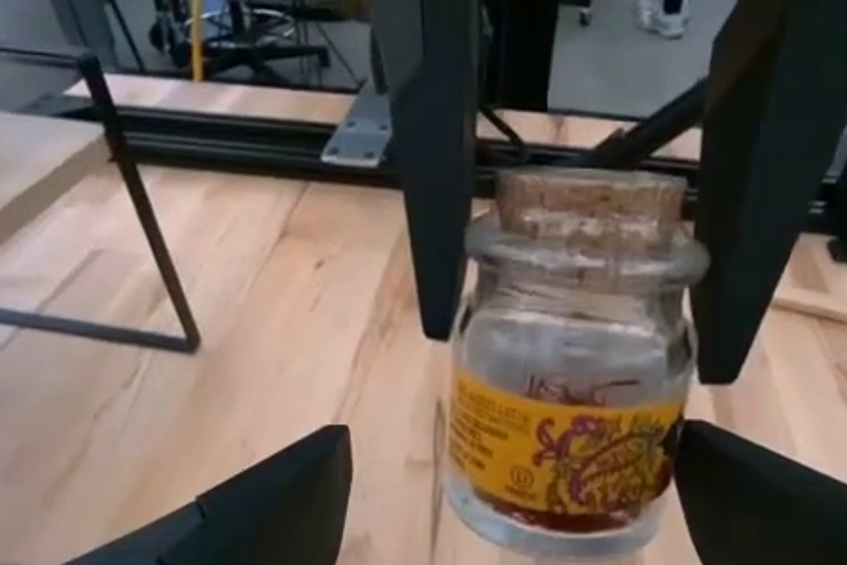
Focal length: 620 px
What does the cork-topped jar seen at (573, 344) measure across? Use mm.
Roughly 36 mm.
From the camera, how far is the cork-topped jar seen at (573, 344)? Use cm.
Roughly 8.8 cm.
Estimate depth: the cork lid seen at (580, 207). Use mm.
Roughly 86 mm.
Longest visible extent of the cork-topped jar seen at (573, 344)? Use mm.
Roughly 60 mm.
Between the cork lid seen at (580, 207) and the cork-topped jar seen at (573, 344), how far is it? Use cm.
Roughly 1.9 cm.
